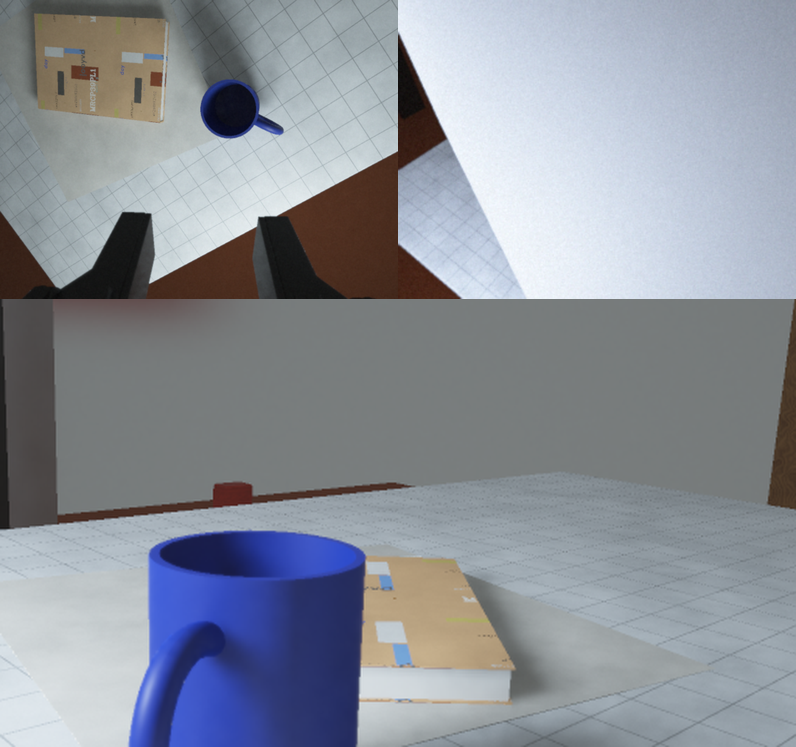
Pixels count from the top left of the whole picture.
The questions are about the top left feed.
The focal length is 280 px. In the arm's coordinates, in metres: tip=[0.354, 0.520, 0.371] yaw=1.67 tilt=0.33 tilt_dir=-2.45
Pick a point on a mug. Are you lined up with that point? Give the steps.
Mug: pixel (234, 110)
Spot straight below the gripper: (246, 131)
Error right in the image ≈ -0.018 m
Error up in the image ≈ 0.030 m
Image right, in the arm's axes = (cos(yaw), sin(yaw)) = (cos(1.67), sin(1.67)) = (-0.099, 0.995)
Image up, in the arm's axes = (-sin(yaw), cos(yaw)) = (-0.995, -0.099)
Move = error right * image right + error up * image up = -0.018 * (-0.099, 0.995) + 0.030 * (-0.995, -0.099) = (-0.028, -0.021) m
Target = tip + move = (0.354, 0.520) + (-0.028, -0.021) = (0.326, 0.499) m
Distance to move = sqrt((-0.028)^2 + (-0.021)^2) = 0.035 m
Lined up (within 0.02 m)? 0.035 >= 0.02, so no
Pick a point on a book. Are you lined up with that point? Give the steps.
Book: pixel (102, 65)
Spot straight below the gripper: (246, 131)
Error right in the image ≈ -0.214 m
Error up in the image ≈ 0.091 m
Image right, in the arm's axes = (cos(yaw), sin(yaw)) = (cos(1.67), sin(1.67)) = (-0.099, 0.995)
Image up, in the arm's axes = (-sin(yaw), cos(yaw)) = (-0.995, -0.099)
Move = error right * image right + error up * image up = -0.214 * (-0.099, 0.995) + 0.091 * (-0.995, -0.099) = (-0.069, -0.222) m
Target = tip + move = (0.354, 0.520) + (-0.069, -0.222) = (0.285, 0.298) m
Distance to move = sqrt((-0.069)^2 + (-0.222)^2) = 0.232 m
Lined up (within 0.02 m)? 0.232 >= 0.02, so no
